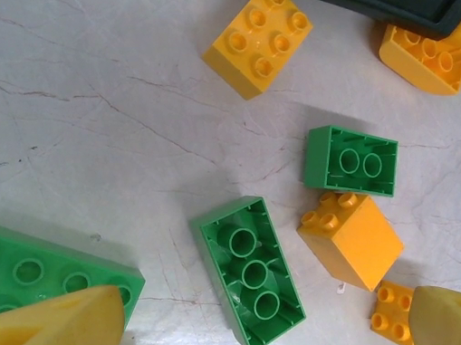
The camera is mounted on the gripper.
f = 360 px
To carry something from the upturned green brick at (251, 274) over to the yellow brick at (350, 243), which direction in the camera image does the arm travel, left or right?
right

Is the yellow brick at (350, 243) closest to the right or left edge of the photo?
right

